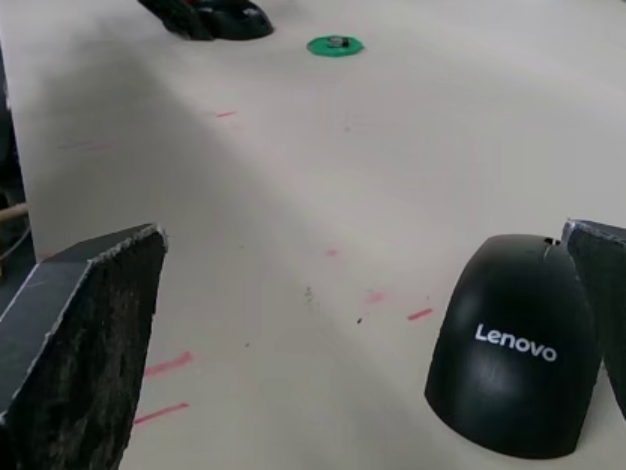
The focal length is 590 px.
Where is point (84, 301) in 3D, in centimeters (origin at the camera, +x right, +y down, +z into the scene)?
(-2.7, 0.8, 7.0)

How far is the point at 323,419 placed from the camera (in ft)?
0.66

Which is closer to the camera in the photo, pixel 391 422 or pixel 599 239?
pixel 599 239

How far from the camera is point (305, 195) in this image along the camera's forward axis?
1.021 ft

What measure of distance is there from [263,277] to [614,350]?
18.4 cm

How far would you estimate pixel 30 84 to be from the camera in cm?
45.6

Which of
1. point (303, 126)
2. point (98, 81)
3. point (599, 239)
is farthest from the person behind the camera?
point (98, 81)

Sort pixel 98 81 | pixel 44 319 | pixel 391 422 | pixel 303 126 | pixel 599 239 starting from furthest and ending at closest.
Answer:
pixel 98 81, pixel 303 126, pixel 391 422, pixel 599 239, pixel 44 319

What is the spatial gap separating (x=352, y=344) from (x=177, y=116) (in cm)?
23.8

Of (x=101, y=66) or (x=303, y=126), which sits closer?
(x=303, y=126)

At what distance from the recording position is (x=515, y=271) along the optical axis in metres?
0.22

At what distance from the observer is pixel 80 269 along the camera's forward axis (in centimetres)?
7.1

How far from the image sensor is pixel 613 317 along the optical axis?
0.09 meters

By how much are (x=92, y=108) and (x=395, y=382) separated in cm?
31.1

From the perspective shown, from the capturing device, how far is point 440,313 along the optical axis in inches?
9.49

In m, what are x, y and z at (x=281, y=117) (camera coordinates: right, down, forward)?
(-0.021, -0.079, 0.393)

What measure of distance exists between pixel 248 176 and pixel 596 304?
0.830ft

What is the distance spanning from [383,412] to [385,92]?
278mm

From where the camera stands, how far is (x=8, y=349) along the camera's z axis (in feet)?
0.20

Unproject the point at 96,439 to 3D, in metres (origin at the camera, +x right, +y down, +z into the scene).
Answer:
(-0.026, 0.025, 0.072)

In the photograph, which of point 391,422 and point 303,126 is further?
point 303,126

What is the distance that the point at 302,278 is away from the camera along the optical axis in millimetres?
259

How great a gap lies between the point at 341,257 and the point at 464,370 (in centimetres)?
8.9
